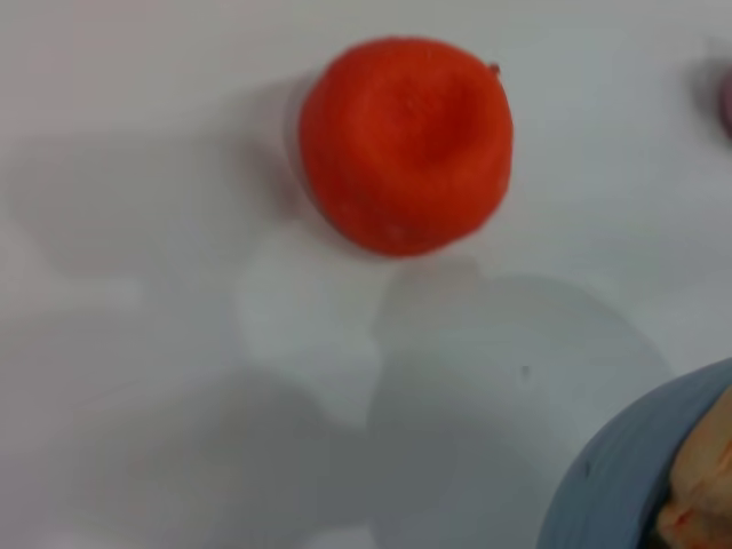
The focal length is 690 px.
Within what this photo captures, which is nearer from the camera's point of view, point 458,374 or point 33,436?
point 33,436

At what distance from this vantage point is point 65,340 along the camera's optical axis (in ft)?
0.780

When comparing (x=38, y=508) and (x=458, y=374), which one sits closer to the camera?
(x=38, y=508)

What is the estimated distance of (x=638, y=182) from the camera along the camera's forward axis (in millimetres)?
327

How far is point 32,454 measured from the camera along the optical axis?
0.225 m

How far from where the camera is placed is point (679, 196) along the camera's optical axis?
0.332 m

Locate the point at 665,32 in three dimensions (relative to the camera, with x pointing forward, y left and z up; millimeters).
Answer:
(361, -157, 126)

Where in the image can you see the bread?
[699, 498]

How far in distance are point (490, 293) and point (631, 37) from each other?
0.541 ft

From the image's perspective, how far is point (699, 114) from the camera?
0.350 m

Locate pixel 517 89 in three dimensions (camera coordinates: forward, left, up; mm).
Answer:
(323, -73, 87)

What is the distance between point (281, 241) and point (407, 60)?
0.082 metres

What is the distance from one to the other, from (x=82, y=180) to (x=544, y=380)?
194 millimetres

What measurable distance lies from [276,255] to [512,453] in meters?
0.119

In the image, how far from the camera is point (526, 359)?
28.4 cm

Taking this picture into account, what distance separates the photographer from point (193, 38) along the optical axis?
0.933 ft

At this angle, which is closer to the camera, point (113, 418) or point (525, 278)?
point (113, 418)

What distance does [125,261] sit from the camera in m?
0.251
